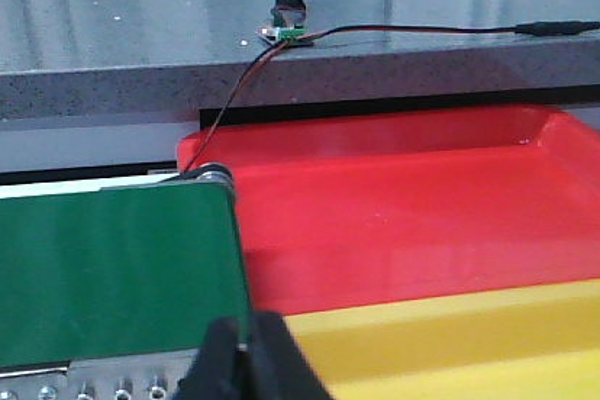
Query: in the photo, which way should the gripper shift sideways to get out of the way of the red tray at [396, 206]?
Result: left
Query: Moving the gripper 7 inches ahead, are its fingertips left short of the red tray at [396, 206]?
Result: Yes.
